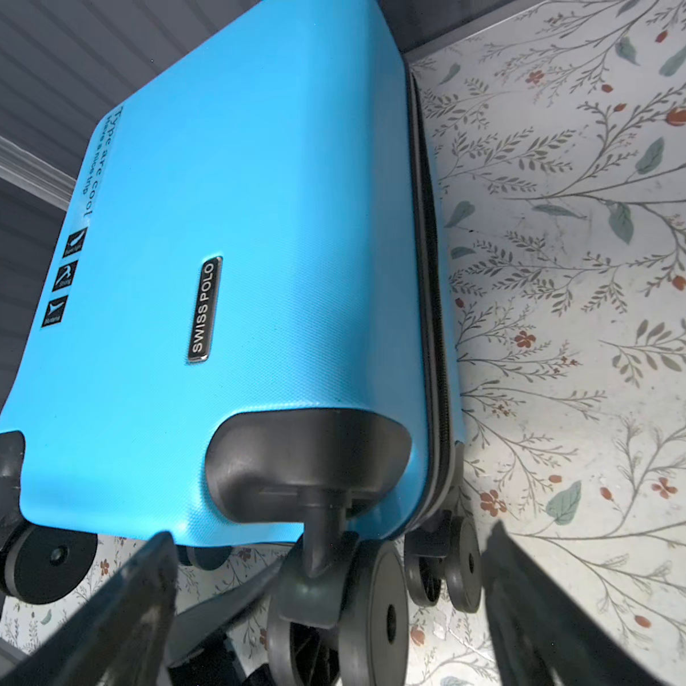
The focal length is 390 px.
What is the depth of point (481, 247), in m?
0.360
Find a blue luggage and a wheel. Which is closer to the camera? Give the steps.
Blue luggage: at (231, 403), depth ≈ 17.1 cm
Wheel: at (48, 558), depth ≈ 27.6 cm
Compare the depths: 17.1 < 27.6
Answer: blue luggage
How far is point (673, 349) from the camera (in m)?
0.270
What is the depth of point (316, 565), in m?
0.148
